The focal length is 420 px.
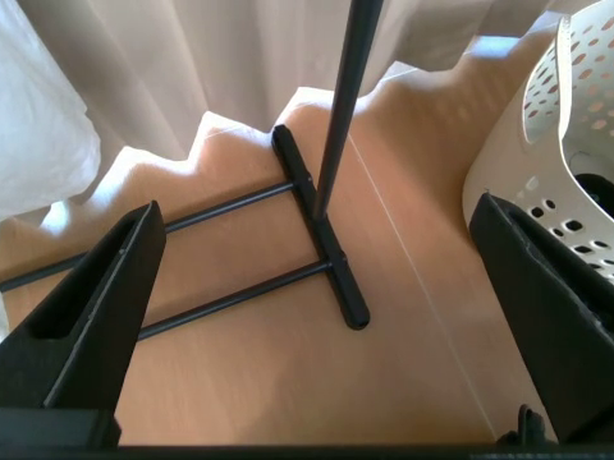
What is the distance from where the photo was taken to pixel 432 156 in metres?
0.87

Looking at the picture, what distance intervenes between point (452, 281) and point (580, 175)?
0.33 m

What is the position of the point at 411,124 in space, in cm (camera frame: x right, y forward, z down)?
(22.1, 89.7, -22.5)

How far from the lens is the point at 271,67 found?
2.291ft

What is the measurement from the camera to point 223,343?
730 mm

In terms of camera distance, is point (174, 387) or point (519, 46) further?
point (519, 46)

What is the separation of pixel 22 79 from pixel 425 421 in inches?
28.36

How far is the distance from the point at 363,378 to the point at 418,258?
24.2 centimetres

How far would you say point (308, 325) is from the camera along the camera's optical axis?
746 mm

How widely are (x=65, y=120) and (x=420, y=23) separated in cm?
63.9

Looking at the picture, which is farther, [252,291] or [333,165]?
[252,291]

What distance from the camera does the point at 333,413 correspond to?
2.288 ft

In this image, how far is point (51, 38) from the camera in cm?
52.0

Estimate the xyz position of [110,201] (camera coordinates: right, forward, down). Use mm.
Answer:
(-395, 822, -58)

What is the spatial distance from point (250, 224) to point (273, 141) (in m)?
0.18

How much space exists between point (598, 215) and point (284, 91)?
1.812ft

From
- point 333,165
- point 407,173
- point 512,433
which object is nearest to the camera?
point 333,165

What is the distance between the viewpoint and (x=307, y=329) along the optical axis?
743mm

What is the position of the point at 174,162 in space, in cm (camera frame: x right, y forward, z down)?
(-27.5, 85.6, -13.9)

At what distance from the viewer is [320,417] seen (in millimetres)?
694

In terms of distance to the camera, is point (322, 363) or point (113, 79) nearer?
point (113, 79)

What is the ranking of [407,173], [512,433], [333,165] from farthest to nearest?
[407,173] → [512,433] → [333,165]

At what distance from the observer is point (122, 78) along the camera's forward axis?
0.59m
